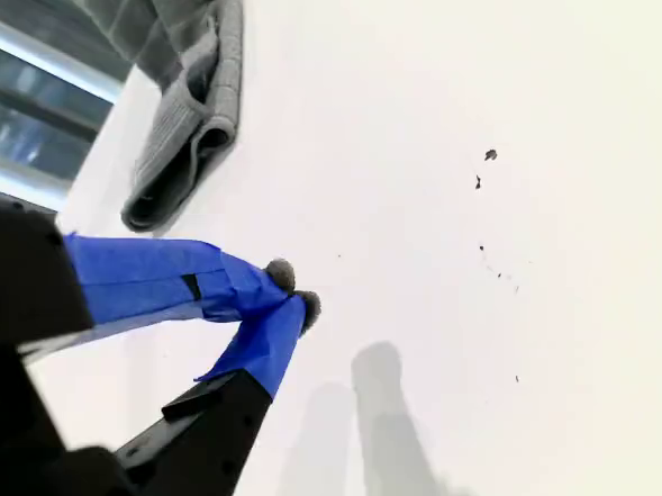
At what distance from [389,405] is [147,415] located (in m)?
0.173

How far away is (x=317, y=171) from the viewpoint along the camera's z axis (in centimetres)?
21.9

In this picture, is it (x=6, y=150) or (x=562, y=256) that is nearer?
(x=562, y=256)

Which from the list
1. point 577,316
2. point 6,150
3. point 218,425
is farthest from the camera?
point 6,150

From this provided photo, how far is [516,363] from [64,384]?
0.404m

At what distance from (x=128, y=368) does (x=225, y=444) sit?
0.835ft

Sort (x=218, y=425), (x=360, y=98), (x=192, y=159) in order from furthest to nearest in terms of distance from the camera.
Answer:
(x=192, y=159), (x=360, y=98), (x=218, y=425)

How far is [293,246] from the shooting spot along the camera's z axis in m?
0.215

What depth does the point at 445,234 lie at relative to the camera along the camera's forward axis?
15.1 centimetres

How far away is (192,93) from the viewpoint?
0.316 meters

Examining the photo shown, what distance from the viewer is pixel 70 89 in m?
1.887

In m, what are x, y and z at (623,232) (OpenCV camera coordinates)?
(0.064, -0.003, 0.112)

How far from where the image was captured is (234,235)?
26.4 centimetres

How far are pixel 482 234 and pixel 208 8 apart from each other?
311 millimetres

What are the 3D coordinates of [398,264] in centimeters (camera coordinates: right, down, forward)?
(2.2, 0.5, 16.3)

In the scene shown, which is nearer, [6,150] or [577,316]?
[577,316]

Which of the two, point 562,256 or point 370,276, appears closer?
point 562,256

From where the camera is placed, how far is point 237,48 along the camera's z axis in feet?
1.120

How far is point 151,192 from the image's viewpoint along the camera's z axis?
0.353m

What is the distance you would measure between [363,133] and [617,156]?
10.2cm

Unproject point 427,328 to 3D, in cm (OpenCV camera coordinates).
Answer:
(2.8, 2.3, 14.5)

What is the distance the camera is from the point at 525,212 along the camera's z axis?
0.133 metres

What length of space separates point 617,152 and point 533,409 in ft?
0.206
